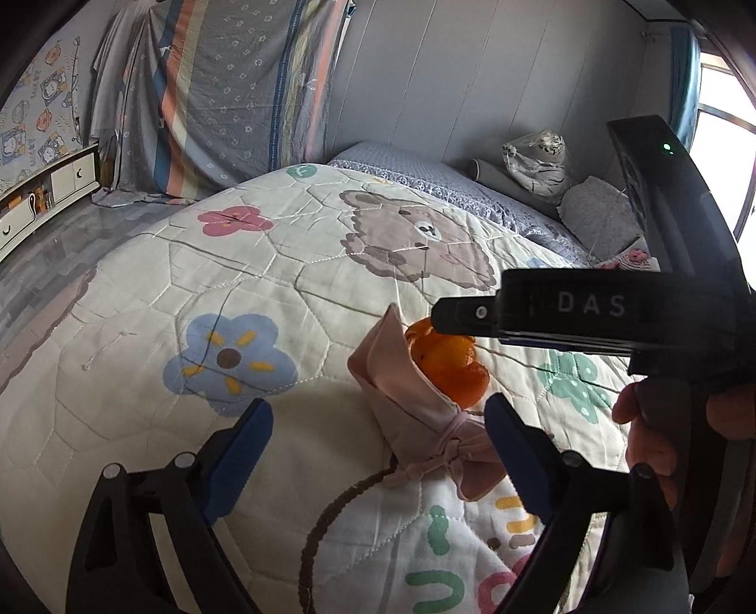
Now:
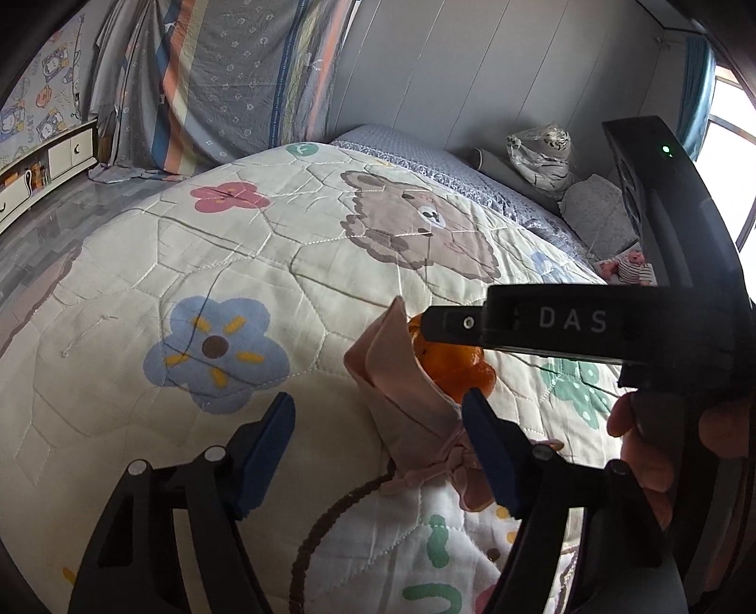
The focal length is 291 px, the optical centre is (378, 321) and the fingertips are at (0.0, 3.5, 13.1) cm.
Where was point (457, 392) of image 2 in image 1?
[452, 391]
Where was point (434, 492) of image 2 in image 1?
[434, 485]
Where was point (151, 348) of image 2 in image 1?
[169, 360]
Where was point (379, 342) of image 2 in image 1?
[378, 347]
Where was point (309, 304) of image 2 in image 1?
[314, 317]
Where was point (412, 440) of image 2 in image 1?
[412, 436]
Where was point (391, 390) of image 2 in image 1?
[391, 391]
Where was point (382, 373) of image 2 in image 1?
[383, 376]
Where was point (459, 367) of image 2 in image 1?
[453, 368]
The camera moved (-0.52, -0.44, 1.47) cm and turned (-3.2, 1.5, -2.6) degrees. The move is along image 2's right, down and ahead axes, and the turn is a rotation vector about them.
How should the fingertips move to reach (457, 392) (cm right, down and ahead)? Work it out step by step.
Match in image 1: (452, 391)
Lens distortion: small
Corrected for the turn = (452, 391) rotated by (3.2, -1.5, 2.6) degrees = (440, 377)
Disparity in x = 440 − 457 = -17 px
Pixels from centre = 440 − 378 = 62 px
Depth = (focal length × move right − pixels from centre × move ahead) / disparity = (291 × (-0.52) − 62 × 1.47) / (-17) = (-151.32 − 91.14) / (-17) = -242.46 / (-17) = 14.3 cm
Right of the camera ≈ 4.0 cm
Down from the camera ≈ 3.6 cm
Offset = (right, down, depth) − fingertips = (4.0, 3.6, 14.3) − (0.0, 3.5, 13.1) = (4.0, 0.1, 1.2) cm
Is that point where the fingertips would close? maybe
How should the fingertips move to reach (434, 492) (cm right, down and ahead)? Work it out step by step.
Match in image 1: (434, 485)
Lens distortion: too large to triangulate
Estimated depth ≈ 11.6 cm
Right of the camera ≈ 2.6 cm
Down from the camera ≈ 7.9 cm
Offset = (right, down, depth) − fingertips = (2.6, 7.9, 11.6) − (0.0, 3.5, 13.1) = (2.6, 4.4, -1.5) cm
Is that point where the fingertips would close? no
